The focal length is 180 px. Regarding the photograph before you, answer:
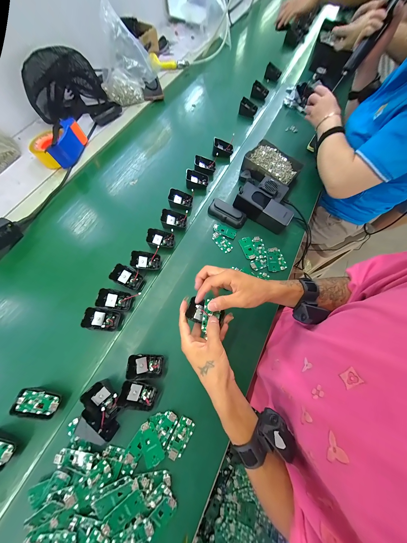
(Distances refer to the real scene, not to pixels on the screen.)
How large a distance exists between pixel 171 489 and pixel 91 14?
1829 mm

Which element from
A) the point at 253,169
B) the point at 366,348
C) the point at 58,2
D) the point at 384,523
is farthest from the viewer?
the point at 58,2

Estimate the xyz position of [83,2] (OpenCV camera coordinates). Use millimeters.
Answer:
(-571, -1284, 858)

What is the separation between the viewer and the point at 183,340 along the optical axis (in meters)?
0.300

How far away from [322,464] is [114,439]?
0.341 metres

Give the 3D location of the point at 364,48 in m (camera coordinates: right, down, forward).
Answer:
(0.424, -0.586, 0.474)

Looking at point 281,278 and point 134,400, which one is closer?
point 134,400

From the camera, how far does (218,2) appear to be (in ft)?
2.497

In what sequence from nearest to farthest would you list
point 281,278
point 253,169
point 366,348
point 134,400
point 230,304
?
point 366,348, point 230,304, point 134,400, point 281,278, point 253,169

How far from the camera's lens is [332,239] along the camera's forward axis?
0.757 meters

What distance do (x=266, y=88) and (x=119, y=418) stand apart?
3.870ft

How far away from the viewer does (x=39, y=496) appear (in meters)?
0.298

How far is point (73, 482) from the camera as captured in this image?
0.971 feet

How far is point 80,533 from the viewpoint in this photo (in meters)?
0.285

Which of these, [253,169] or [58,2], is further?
[58,2]

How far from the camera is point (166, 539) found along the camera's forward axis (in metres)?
0.297

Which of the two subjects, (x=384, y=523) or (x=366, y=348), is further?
(x=366, y=348)

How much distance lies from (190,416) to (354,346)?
1.031ft

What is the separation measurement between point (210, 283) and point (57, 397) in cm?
36.7

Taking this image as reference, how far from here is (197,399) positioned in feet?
1.206

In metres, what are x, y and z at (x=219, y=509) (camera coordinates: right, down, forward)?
(0.049, 0.741, 0.560)

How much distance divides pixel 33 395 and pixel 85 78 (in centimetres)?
96.6

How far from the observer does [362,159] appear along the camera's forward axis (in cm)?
44.5
